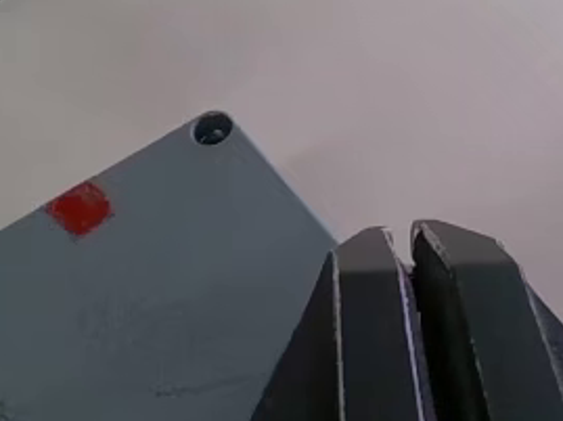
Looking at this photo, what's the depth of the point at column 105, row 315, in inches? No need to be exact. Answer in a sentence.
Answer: The point at column 105, row 315 appears at a camera distance of 5 inches.
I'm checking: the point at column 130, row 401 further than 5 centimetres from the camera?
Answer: yes
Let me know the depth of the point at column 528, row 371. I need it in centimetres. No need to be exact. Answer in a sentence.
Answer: Looking through the camera, the point at column 528, row 371 is about 7 centimetres away.
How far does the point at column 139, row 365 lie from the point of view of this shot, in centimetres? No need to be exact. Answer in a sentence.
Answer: The z-distance from the camera to the point at column 139, row 365 is 13 centimetres.
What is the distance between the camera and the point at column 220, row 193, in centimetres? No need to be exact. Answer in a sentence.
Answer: From where the picture was taken, the point at column 220, row 193 is about 14 centimetres away.
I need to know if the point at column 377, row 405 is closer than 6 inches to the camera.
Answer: yes
